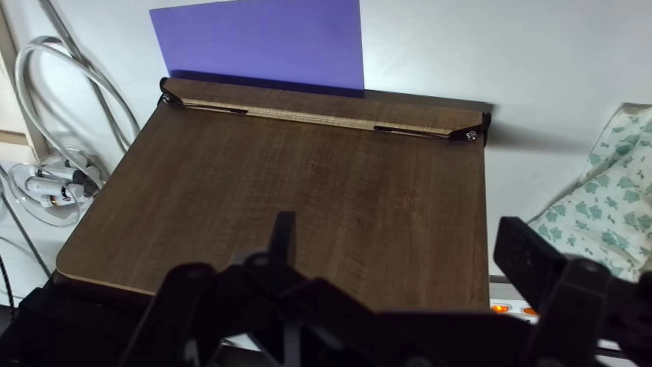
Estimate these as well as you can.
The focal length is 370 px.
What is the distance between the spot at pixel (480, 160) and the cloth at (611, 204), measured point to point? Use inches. 6.0 inches or so.
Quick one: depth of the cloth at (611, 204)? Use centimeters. I'd say 40.6 centimeters.
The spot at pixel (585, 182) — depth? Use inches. About 17.5 inches from the camera.
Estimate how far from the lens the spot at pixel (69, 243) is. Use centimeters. I'd say 36.3 centimeters.
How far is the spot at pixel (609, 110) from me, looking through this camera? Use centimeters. Estimated at 40.7 centimeters.
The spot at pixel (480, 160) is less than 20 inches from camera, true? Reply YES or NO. YES.
